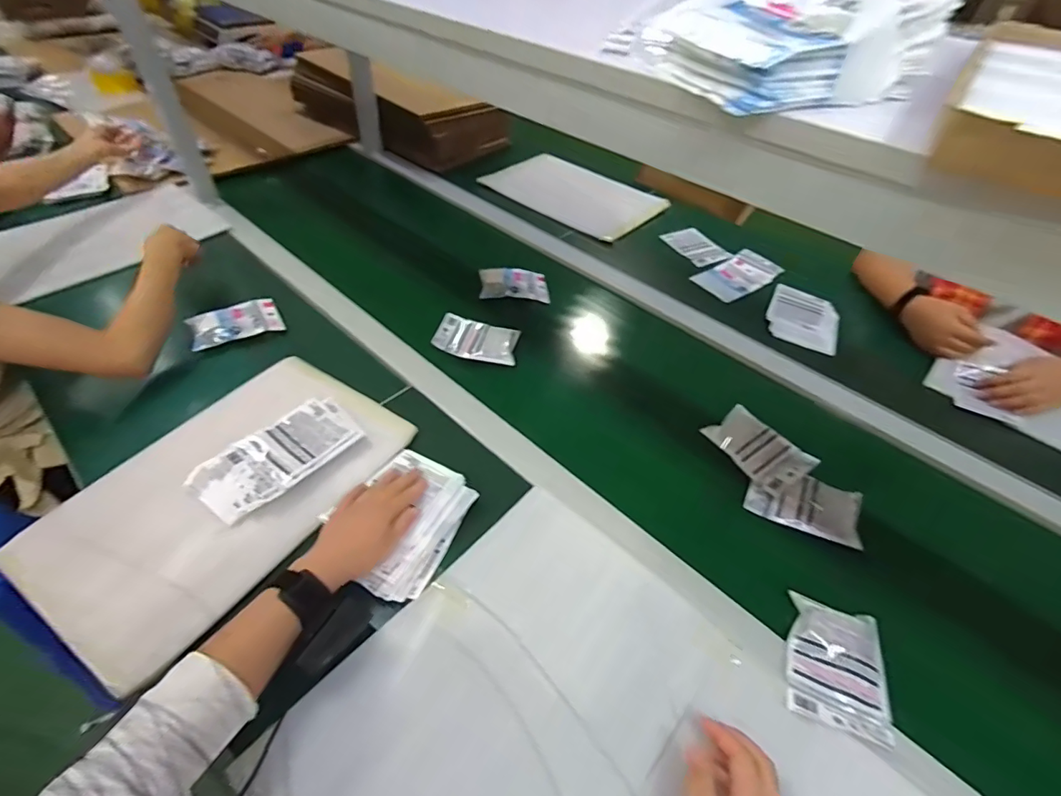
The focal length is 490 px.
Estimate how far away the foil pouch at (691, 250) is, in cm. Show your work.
Edges: (659, 237), (731, 256)
Physical size ≈ 16.6 cm
Size in pixels = √((731 − 659)² + (256 − 237)²) = 74 px
Distance = focal length × physical size ÷ size in pixels = 490 × 16.6 ÷ 74 = 109.9 cm
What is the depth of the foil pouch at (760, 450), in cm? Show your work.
Edges: (710, 425), (793, 485)
Physical size ≈ 14.8 cm
Size in pixels = √((793 − 710)² + (485 − 425)²) = 102 px
Distance = focal length × physical size ÷ size in pixels = 490 × 14.8 ÷ 102 = 71.1 cm
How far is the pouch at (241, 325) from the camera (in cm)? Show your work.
Edges: (192, 334), (280, 313)
Physical size ≈ 15.0 cm
Size in pixels = √((280 − 192)² + (334 − 313)²) = 90 px
Distance = focal length × physical size ÷ size in pixels = 490 × 15.0 ÷ 90 = 81.7 cm
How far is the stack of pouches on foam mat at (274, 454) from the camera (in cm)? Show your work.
Edges: (203, 504), (346, 411)
Physical size ≈ 21.8 cm
Size in pixels = √((346 − 203)² + (504 − 411)²) = 171 px
Distance = focal length × physical size ÷ size in pixels = 490 × 21.8 ÷ 171 = 62.5 cm
